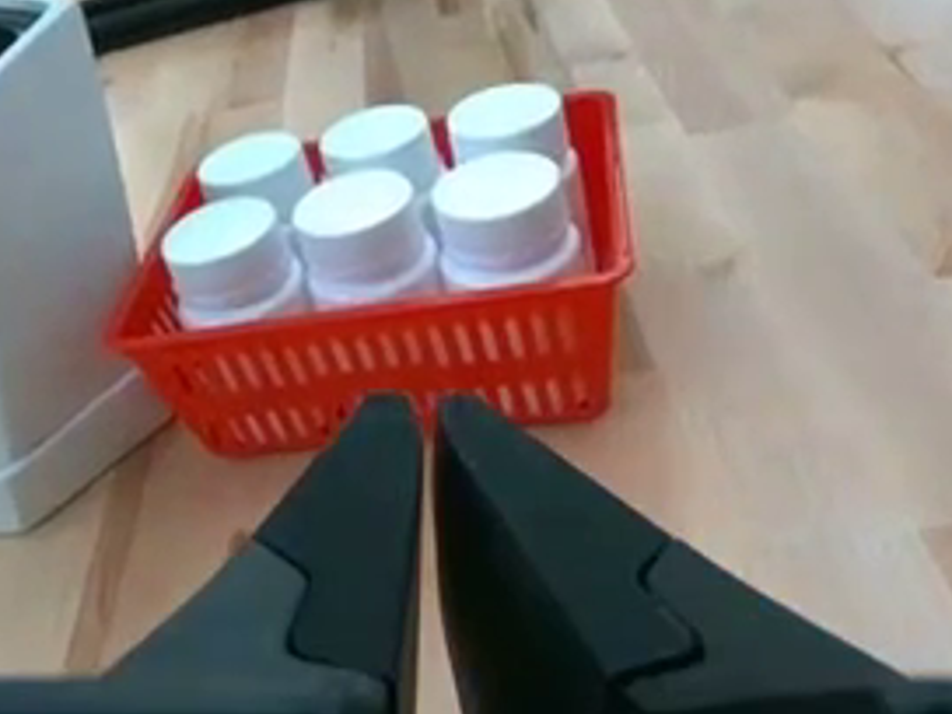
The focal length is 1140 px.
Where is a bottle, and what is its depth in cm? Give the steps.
Location: (362, 232)
Edge pixels: (349, 177), (380, 303)
Size in the image = √((380 − 349)² + (303 − 177)²) = 130 px
True size ≈ 4.3 cm
Depth = focal length × true size ÷ size in the image = 1140 × 4.3 ÷ 130 = 37.7 cm
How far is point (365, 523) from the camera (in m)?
0.076
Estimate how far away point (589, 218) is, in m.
0.373
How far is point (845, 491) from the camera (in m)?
0.316
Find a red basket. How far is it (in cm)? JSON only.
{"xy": [260, 379], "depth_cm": 35.8}
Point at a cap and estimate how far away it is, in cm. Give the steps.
Location: (509, 117)
Edge pixels: (449, 125), (565, 121)
Size in the image = √((565 − 449)² + (125 − 121)²) = 116 px
True size ≈ 3.8 cm
Depth = focal length × true size ÷ size in the image = 1140 × 3.8 ÷ 116 = 37.3 cm
